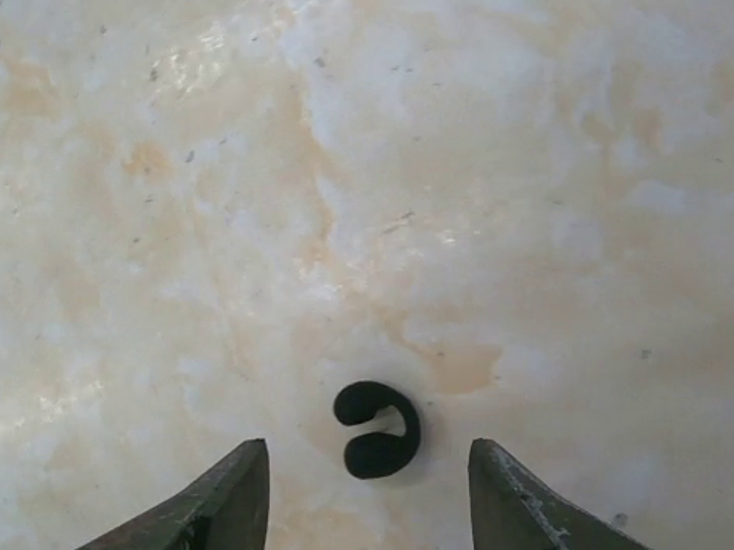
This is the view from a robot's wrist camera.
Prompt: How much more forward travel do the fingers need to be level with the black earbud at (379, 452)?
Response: about 2.2 cm

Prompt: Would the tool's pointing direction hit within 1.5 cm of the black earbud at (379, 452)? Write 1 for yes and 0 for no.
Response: 0

